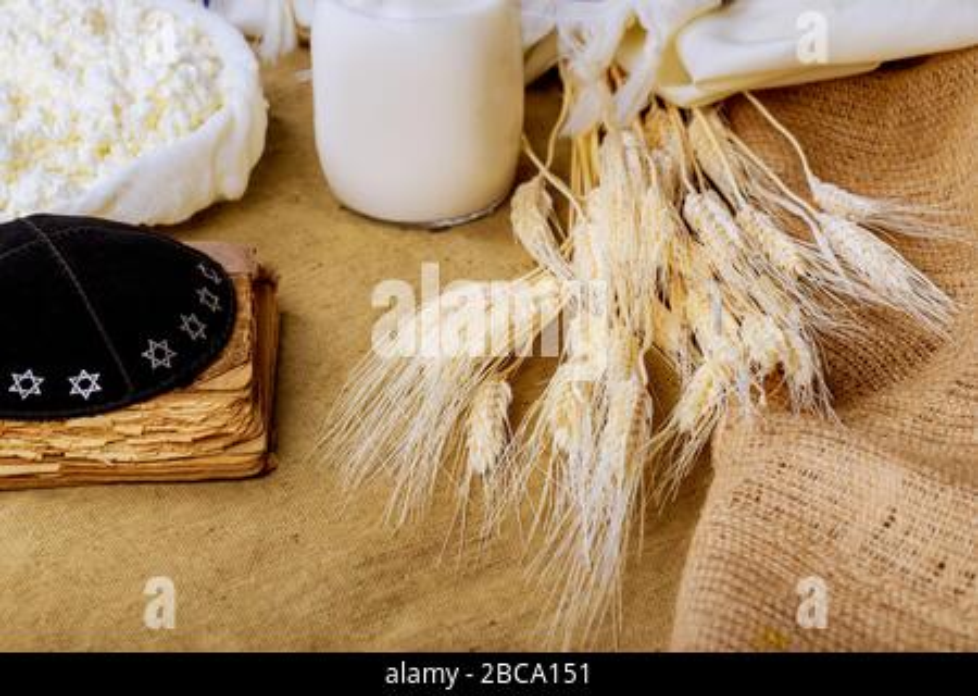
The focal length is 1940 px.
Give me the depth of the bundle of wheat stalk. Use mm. 818 mm
